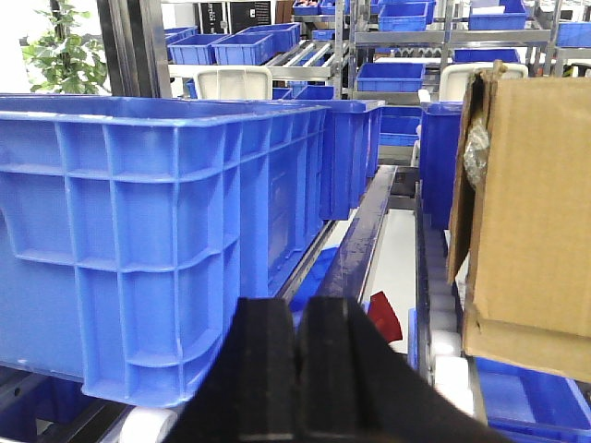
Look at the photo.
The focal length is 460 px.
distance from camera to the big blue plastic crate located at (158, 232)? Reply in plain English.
Estimated at 9.2 inches.
